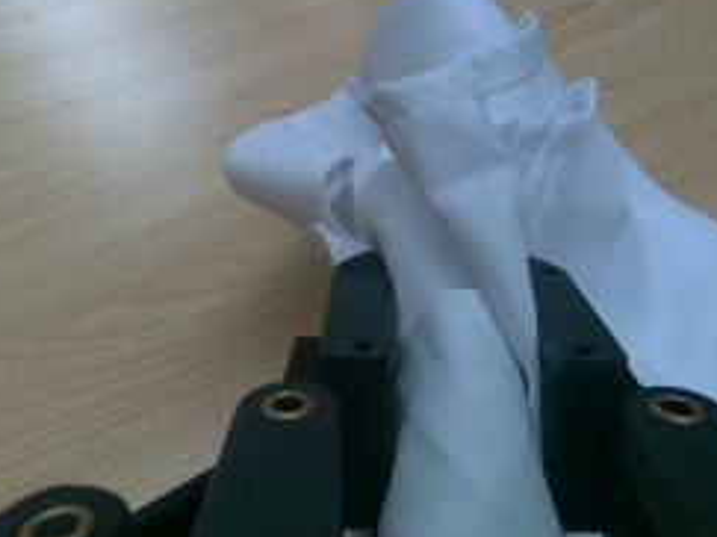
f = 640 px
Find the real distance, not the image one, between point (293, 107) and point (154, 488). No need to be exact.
About 6 inches
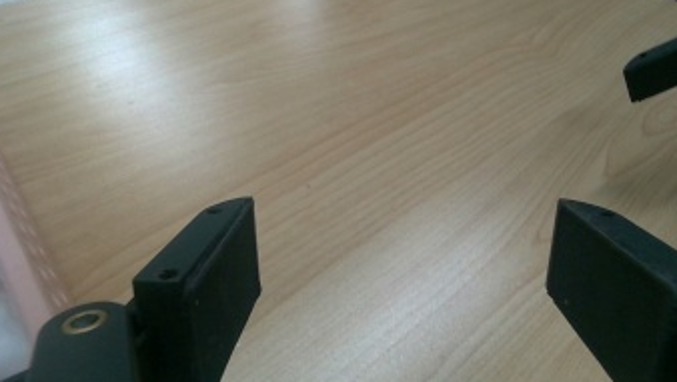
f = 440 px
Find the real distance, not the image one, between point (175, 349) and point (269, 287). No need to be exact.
About 5 inches
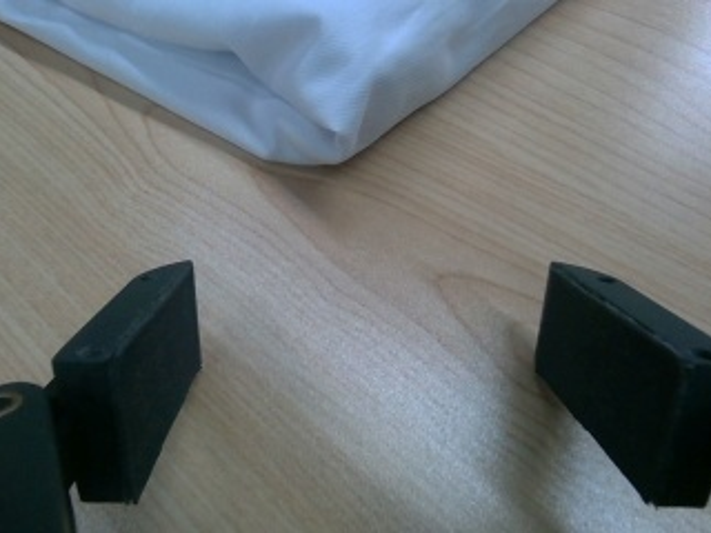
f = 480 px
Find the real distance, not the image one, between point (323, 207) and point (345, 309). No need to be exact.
About 1 inch
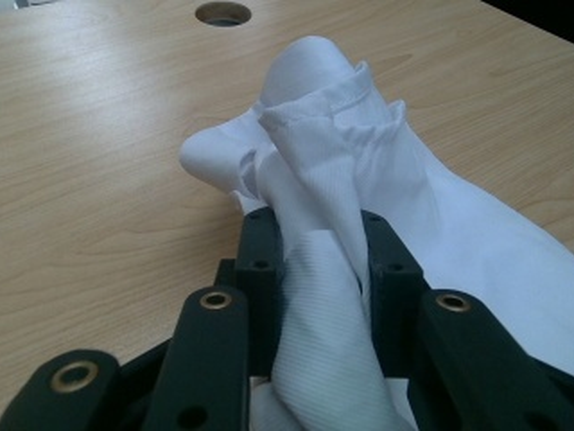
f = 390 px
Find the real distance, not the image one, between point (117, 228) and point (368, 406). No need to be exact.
About 6 inches
